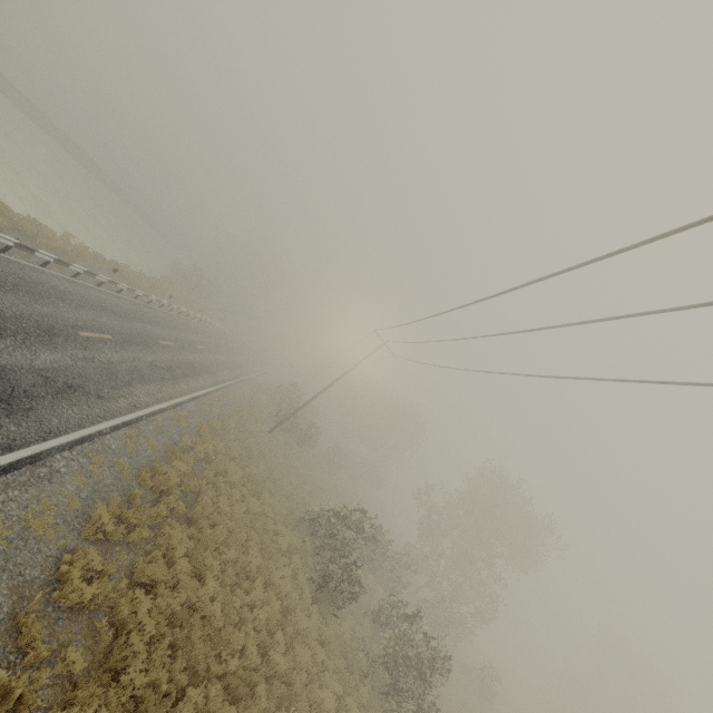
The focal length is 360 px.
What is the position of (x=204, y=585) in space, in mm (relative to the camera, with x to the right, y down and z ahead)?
(-4159, 6261, 9750)

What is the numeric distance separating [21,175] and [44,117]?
2783 centimetres

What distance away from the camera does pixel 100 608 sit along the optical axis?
21.7 feet

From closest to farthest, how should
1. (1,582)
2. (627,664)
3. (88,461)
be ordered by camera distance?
1. (1,582)
2. (88,461)
3. (627,664)

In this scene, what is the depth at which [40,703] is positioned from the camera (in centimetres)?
510

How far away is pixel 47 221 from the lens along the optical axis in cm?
2127

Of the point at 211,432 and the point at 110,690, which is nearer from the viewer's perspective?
the point at 110,690

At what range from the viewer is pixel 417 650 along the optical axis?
13414mm

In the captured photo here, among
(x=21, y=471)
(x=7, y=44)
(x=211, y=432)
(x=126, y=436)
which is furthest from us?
(x=7, y=44)

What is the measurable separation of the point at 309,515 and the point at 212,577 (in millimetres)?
9656

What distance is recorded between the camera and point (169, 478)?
36.1 ft

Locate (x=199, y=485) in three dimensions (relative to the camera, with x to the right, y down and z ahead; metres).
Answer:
(-5.74, 4.72, 13.07)

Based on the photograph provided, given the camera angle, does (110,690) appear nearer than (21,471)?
Yes

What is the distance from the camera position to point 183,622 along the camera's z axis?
26.1 ft

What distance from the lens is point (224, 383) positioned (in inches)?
1067

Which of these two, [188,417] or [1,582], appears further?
[188,417]

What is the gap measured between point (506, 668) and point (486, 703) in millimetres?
31907

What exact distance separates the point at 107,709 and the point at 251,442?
52.7ft

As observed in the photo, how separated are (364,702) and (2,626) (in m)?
11.7

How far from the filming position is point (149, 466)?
11.5m
